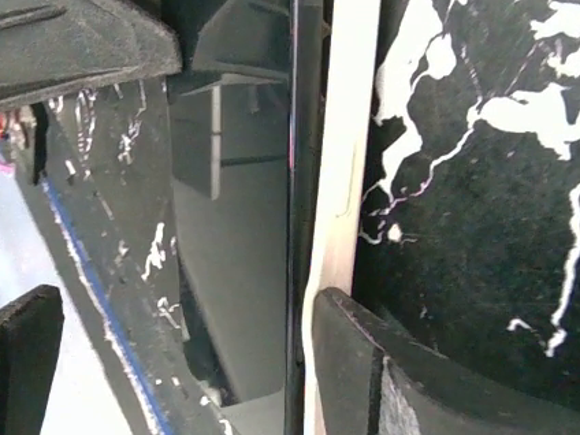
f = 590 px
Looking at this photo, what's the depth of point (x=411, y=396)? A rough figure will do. It's roughly 81 mm from the lens.
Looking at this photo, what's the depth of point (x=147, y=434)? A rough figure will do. It's roughly 340 mm from the lens.
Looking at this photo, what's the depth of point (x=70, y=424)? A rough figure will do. It's roughly 503 mm from the lens.
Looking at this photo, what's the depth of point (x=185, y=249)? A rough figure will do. It's roughly 184 mm from the lens.
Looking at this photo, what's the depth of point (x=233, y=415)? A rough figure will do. It's roughly 183 mm from the lens.
